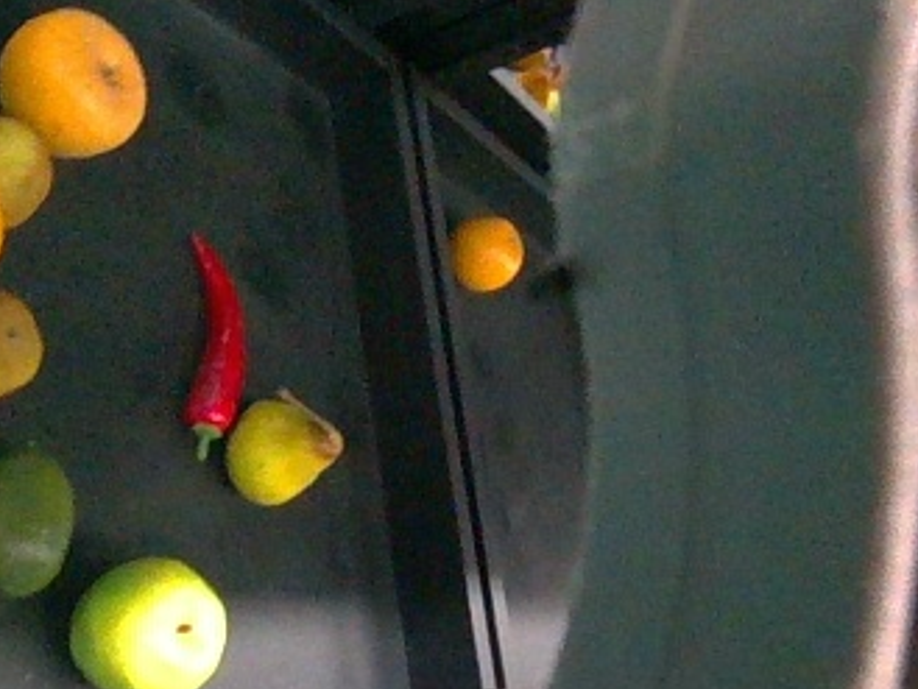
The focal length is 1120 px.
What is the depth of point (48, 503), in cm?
54.6
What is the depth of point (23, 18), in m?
0.662
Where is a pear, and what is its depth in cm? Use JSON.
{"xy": [280, 444], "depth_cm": 72.7}
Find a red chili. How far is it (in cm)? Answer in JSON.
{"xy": [210, 405], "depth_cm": 71.9}
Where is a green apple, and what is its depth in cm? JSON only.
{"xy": [149, 626], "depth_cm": 57.2}
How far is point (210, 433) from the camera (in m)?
0.721
